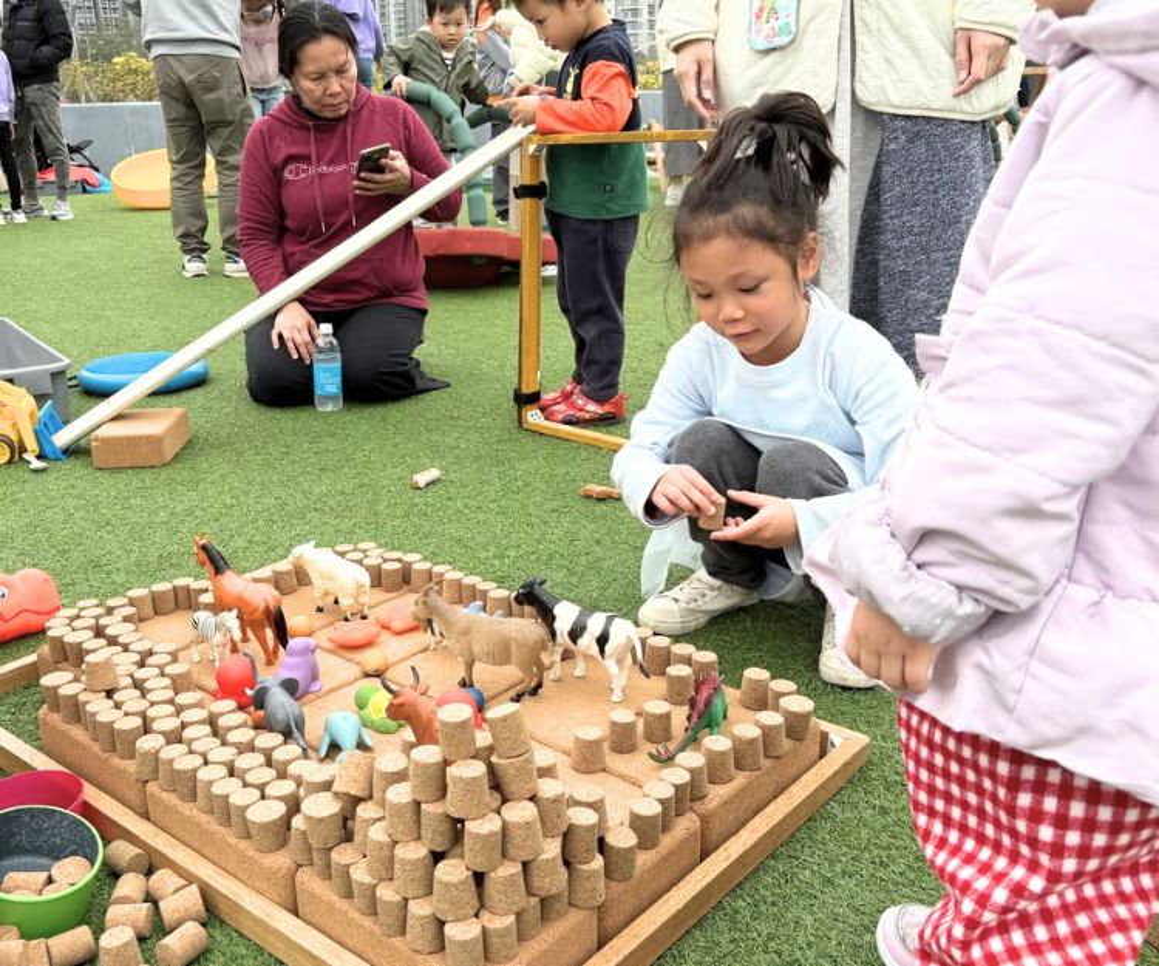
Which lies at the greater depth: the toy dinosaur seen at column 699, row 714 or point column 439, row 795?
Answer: the toy dinosaur seen at column 699, row 714
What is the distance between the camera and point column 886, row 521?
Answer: 4.8 ft
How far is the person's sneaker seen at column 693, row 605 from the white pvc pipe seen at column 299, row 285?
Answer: 4.3 ft
